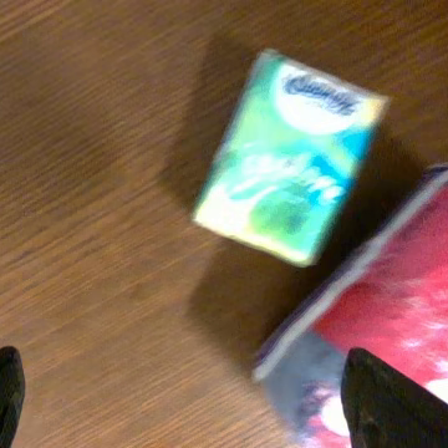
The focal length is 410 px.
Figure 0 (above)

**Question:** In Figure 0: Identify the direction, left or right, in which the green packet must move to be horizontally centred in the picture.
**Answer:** Left.

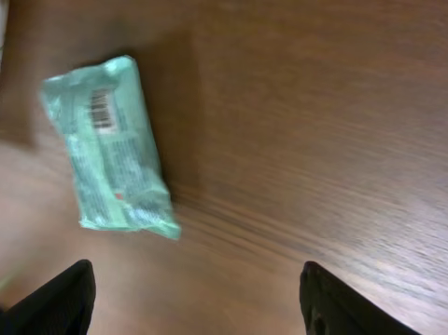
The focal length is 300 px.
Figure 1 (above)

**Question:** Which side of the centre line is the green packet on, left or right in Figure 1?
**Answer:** Left.

